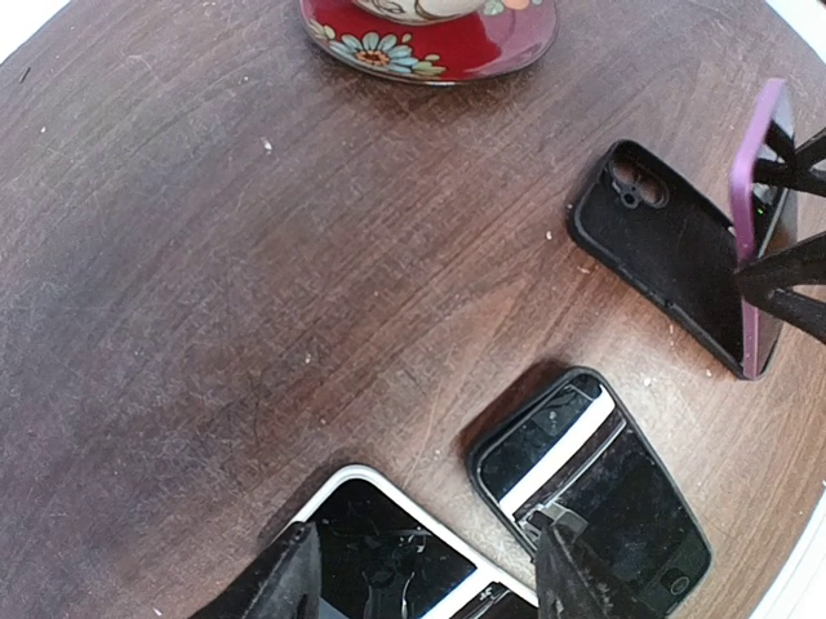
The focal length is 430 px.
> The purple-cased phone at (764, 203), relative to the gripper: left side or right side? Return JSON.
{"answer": "right"}
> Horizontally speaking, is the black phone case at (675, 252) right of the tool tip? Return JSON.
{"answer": true}
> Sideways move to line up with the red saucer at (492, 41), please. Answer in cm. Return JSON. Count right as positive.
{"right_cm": 3.7}
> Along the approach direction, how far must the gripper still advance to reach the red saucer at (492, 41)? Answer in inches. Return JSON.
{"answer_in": 8.0}
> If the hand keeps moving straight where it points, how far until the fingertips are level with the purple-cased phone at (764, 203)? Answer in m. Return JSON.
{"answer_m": 0.082}
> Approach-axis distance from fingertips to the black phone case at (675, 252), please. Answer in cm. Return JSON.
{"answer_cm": 14.6}
